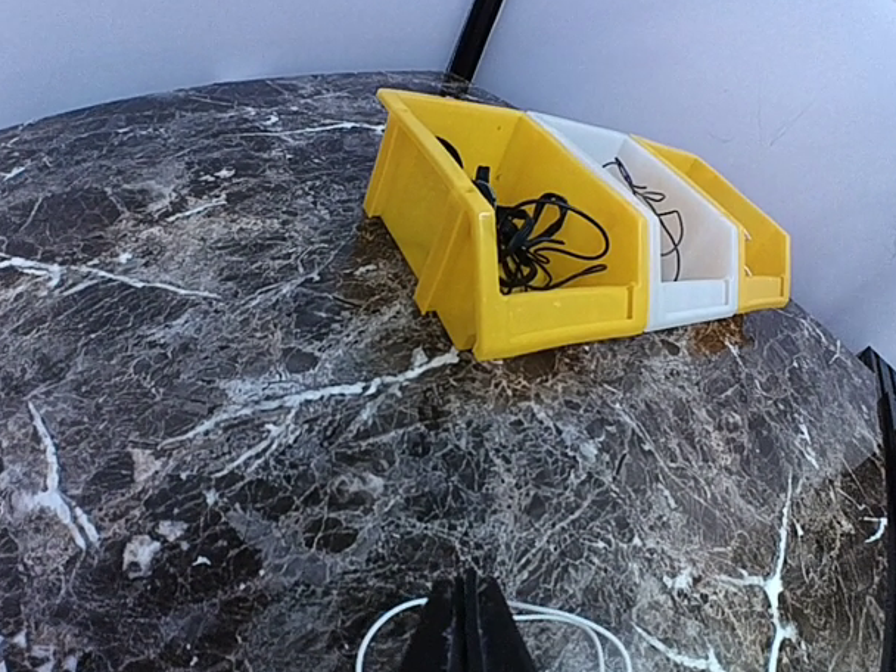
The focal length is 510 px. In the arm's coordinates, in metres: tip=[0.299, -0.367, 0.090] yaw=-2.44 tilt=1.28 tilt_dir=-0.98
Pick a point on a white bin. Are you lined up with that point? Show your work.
White bin: at (705, 295)
Where the gripper would land if it went straight down: (386, 663)
Offset right in the picture ≈ 0.192 m
Offset up in the picture ≈ 0.223 m
Picture right, in the arm's axes = (cos(yaw), sin(yaw)) = (cos(-2.44), sin(-2.44)) = (-0.764, -0.645)
Picture up, in the arm's axes = (-sin(yaw), cos(yaw)) = (0.645, -0.764)
Move = offset right × picture right + offset up × picture up = 0.192 × (-0.764, -0.645) + 0.223 × (0.645, -0.764) = (-0.003, -0.294) m
New position = tip + move = (0.299, -0.367) + (-0.003, -0.294) = (0.296, -0.661) m
Length of the move = √((-0.003)² + (-0.294)²) = 0.294 m
Lined up (within 0.02 m)? 0.294 ≥ 0.02, so no
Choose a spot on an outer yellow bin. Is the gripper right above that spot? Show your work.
Outer yellow bin: at (456, 221)
Where the gripper would land if it went straight down: (386, 663)
Offset right in the picture ≈ 0.003 m
Offset up in the picture ≈ 0.174 m
Picture right, in the arm's axes = (cos(yaw), sin(yaw)) = (cos(-2.44), sin(-2.44)) = (-0.764, -0.645)
Picture up, in the arm's axes = (-sin(yaw), cos(yaw)) = (0.645, -0.764)
Move = offset right × picture right + offset up × picture up = 0.003 × (-0.764, -0.645) + 0.174 × (0.645, -0.764) = (0.110, -0.135) m
New position = tip + move = (0.299, -0.367) + (0.110, -0.135) = (0.409, -0.502) m
Length of the move = √(0.110² + (-0.135)²) = 0.174 m
Lined up (within 0.02 m)? 0.174 ≥ 0.02, so no
